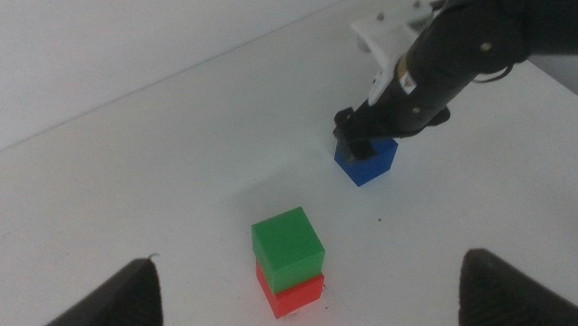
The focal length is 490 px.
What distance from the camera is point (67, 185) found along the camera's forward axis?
591 mm

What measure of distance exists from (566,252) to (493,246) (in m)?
0.078

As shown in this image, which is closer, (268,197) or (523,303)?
(523,303)

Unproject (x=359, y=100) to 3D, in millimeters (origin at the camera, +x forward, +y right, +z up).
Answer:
(663, 95, 85)

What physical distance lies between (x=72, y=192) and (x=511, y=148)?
1.762ft

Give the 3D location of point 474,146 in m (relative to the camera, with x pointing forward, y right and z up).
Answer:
(0.616, 0.234, 0.021)

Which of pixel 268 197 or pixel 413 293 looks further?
pixel 268 197

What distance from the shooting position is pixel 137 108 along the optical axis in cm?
66.1

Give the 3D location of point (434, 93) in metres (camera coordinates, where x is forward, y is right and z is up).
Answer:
(0.379, 0.113, 0.053)

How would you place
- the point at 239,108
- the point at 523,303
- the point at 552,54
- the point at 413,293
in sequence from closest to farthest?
the point at 523,303, the point at 552,54, the point at 413,293, the point at 239,108

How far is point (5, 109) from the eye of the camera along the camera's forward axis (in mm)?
586

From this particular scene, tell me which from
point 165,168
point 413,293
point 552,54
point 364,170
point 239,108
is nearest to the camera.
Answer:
point 552,54

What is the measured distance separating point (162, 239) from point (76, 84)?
232 millimetres

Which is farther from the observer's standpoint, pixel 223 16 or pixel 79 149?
pixel 223 16

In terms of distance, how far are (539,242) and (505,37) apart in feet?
1.047

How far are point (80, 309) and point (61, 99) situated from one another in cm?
59.3

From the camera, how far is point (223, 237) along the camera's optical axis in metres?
0.546

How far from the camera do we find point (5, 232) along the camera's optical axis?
1.820ft

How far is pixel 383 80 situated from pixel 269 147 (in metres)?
0.222

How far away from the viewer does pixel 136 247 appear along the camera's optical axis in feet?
1.772

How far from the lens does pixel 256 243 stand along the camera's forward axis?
0.437 metres

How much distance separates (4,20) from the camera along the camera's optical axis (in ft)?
1.692

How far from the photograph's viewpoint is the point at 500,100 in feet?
2.168
